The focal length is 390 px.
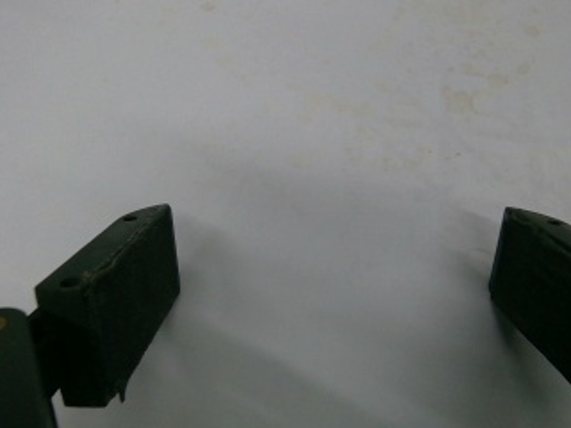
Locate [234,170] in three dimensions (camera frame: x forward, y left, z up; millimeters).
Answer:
(130, 17, 14)

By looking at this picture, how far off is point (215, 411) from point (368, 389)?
0.135 feet

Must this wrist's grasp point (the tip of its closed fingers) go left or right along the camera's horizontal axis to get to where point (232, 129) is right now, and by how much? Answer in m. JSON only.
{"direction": "left", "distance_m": 0.032}

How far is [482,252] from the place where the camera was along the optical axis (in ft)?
0.38

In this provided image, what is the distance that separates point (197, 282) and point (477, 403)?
8.4 cm

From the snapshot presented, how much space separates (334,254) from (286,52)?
0.271 ft

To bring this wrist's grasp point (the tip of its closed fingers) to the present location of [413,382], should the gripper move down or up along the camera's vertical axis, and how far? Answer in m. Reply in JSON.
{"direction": "down", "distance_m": 0.039}

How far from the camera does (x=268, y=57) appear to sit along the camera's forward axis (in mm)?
149

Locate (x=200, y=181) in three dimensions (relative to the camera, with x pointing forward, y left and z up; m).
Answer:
(0.128, 0.028, 0.011)

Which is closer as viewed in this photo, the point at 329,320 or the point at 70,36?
the point at 329,320

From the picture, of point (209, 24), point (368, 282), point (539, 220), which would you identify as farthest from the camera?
point (209, 24)

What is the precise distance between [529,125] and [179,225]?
12.5 cm

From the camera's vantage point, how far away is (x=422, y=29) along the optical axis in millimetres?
153

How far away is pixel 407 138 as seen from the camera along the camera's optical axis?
132 millimetres

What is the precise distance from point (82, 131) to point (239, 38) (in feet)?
0.22

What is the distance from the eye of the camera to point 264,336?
0.11m

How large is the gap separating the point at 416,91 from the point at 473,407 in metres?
0.10

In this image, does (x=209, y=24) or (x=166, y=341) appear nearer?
(x=166, y=341)

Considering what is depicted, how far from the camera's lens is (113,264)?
69mm

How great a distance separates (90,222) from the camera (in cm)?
11.6

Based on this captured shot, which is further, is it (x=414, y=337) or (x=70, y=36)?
(x=70, y=36)

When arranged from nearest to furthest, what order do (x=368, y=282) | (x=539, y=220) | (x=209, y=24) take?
(x=539, y=220)
(x=368, y=282)
(x=209, y=24)

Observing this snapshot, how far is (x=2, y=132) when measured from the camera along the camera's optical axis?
137mm

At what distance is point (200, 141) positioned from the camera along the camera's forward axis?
0.13 metres

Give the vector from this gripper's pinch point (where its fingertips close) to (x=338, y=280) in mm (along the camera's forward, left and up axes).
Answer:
(3, -2, -13)

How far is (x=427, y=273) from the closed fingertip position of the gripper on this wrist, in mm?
32

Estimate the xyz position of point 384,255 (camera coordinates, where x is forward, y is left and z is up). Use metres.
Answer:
(0.117, -0.030, -0.013)
